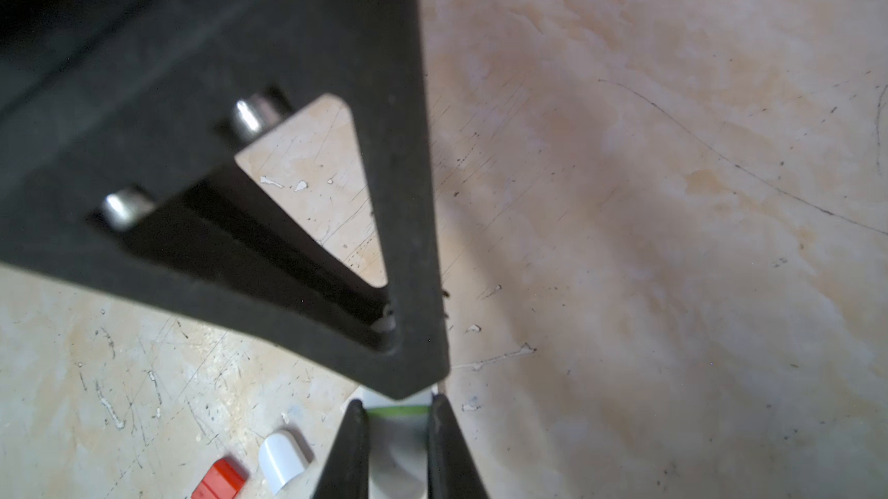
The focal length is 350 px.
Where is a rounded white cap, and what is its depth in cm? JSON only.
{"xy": [283, 459], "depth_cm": 15.8}
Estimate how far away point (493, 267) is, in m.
0.18
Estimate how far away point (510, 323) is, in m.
0.18
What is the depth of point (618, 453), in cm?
16.0
